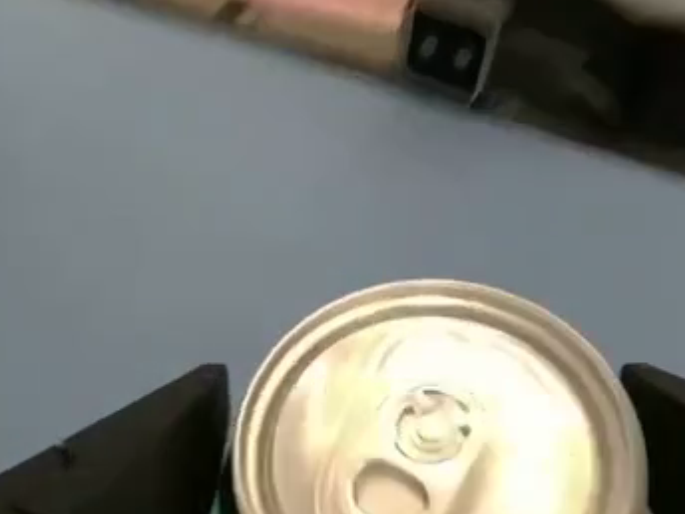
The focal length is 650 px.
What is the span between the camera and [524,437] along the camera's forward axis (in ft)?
0.287

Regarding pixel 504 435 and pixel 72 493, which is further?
pixel 504 435

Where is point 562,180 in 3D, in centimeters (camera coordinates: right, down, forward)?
(10.5, -3.6, 30.4)

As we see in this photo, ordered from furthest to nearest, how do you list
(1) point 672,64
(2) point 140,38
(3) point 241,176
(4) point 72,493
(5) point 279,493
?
1. (1) point 672,64
2. (2) point 140,38
3. (3) point 241,176
4. (5) point 279,493
5. (4) point 72,493

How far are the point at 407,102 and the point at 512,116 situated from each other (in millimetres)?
54

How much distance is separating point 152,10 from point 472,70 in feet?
0.611

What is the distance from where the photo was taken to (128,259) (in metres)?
0.261

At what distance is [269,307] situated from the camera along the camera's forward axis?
25.0 cm

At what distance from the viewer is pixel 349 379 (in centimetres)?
9.4

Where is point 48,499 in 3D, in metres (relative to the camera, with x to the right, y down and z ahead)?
(-0.028, 0.023, 0.062)

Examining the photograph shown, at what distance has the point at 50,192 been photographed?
0.282m

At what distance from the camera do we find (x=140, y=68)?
33.9cm

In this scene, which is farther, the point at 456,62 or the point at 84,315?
the point at 456,62

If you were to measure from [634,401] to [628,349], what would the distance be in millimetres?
163

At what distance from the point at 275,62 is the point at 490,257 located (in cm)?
16.4

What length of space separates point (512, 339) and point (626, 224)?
218mm

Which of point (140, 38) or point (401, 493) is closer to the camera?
point (401, 493)

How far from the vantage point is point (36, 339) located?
0.775 ft

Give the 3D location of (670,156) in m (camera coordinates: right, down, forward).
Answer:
(0.164, -0.050, 0.317)

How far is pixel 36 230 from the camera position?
10.55 inches

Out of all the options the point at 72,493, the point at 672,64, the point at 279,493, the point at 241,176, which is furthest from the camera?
the point at 672,64

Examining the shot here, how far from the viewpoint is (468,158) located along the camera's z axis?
310mm

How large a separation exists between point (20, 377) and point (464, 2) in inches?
9.86
